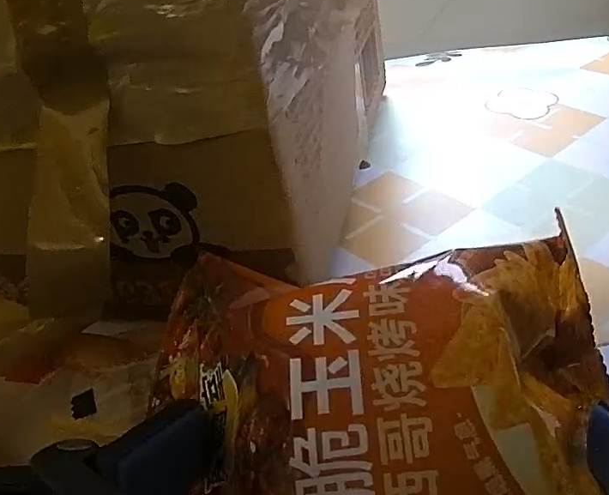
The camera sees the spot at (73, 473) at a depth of 3.3in.
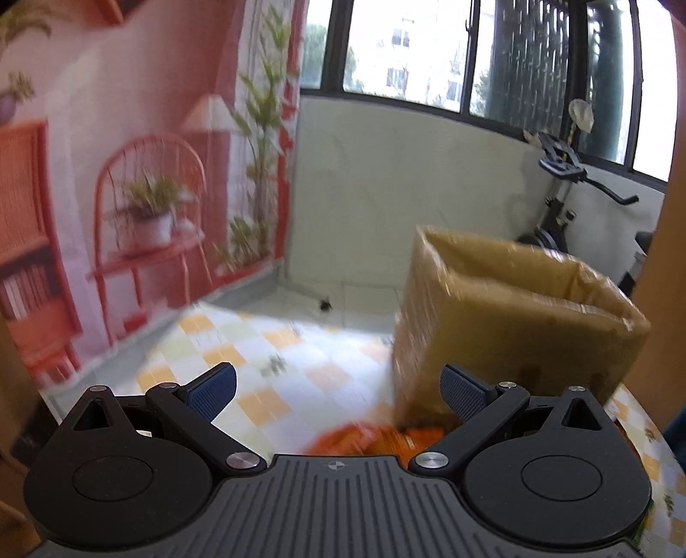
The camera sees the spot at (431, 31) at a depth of 47.9in.
